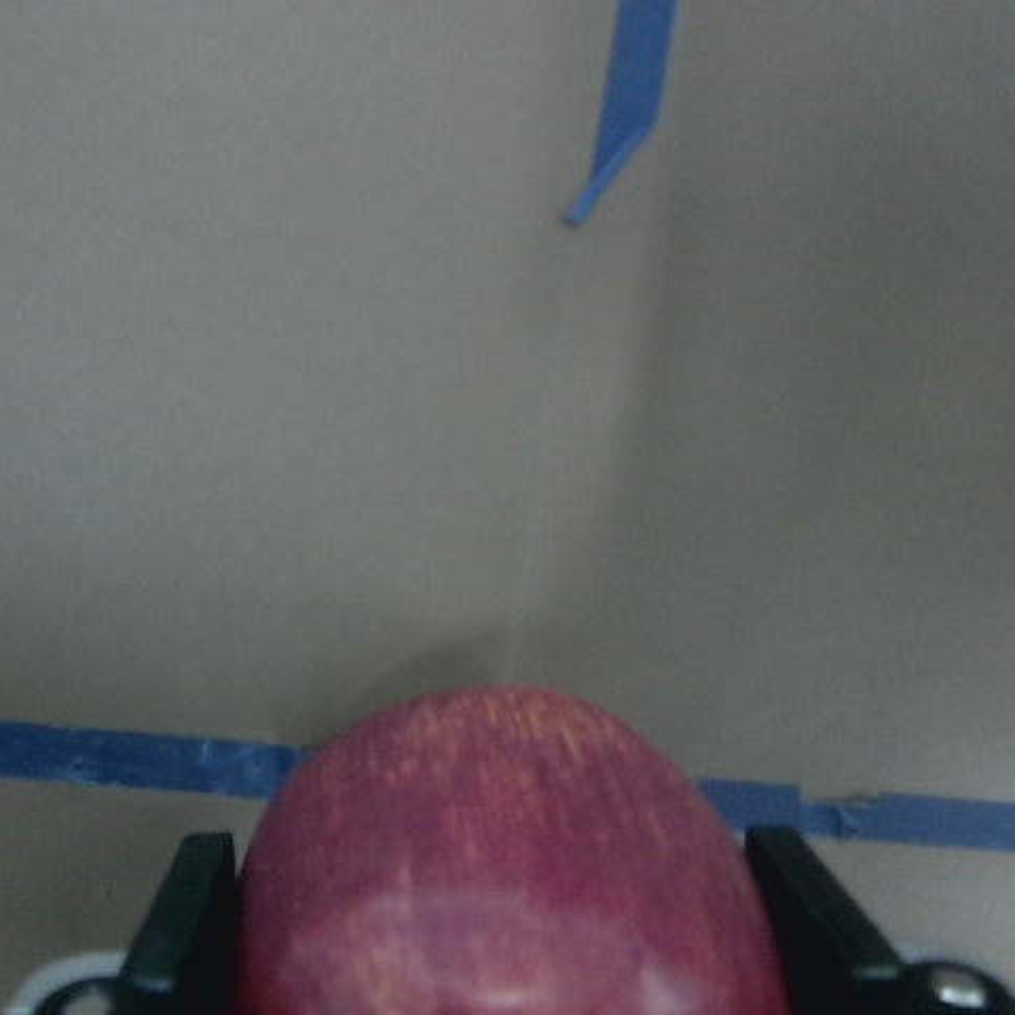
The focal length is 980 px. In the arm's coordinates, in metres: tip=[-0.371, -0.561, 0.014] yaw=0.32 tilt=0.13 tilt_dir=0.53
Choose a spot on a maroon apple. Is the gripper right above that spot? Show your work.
Maroon apple: pixel (485, 851)
Spot straight below the gripper: (467, 823)
Gap right in the picture ≈ -0.007 m
Gap up in the picture ≈ 0.020 m (measured in the arm's xy plane; from this camera angle, the point appears below the landing spot)
Picture right, in the arm's axes = (cos(yaw), sin(yaw)) = (cos(0.32), sin(0.32)) = (0.949, 0.315)
Picture up, in the arm's axes = (-sin(yaw), cos(yaw)) = (-0.315, 0.949)
Move = gap right × picture right + gap up × picture up = -0.007 × (0.949, 0.315) + 0.020 × (-0.315, 0.949) = (-0.013, 0.017) m
Target = tip + move = (-0.371, -0.561) + (-0.013, 0.017) = (-0.384, -0.544) m
Distance to move = √((-0.013)² + 0.017²) = 0.021 m
Lined up (within 0.02 m)? 0.021 ≥ 0.02, so no
